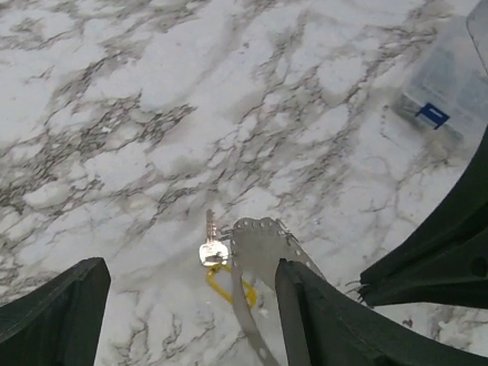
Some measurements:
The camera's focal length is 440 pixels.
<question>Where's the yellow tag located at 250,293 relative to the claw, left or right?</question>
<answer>right</answer>
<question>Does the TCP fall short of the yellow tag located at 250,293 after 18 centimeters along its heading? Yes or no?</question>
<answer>no</answer>
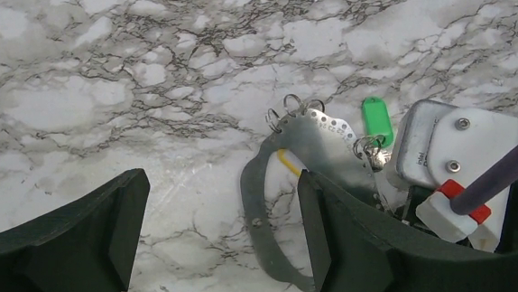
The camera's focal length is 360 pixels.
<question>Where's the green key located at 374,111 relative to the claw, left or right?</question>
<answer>right</answer>
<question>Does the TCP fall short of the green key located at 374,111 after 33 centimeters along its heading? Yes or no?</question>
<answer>no</answer>
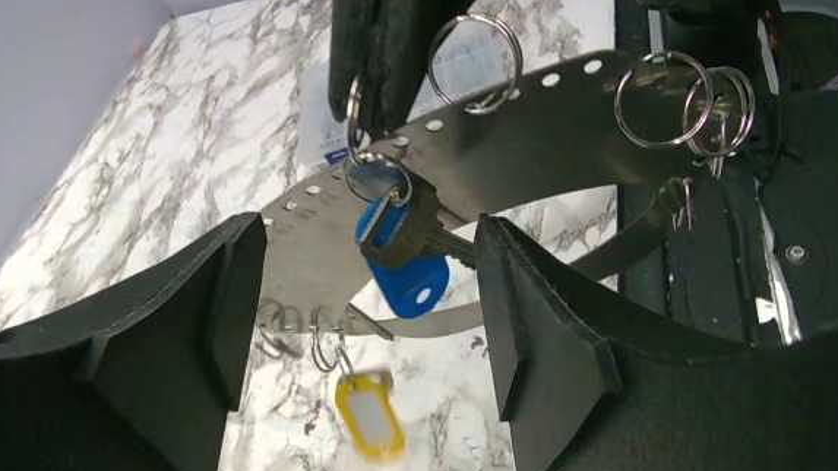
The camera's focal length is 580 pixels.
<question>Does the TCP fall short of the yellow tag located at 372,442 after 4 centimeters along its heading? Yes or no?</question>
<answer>no</answer>
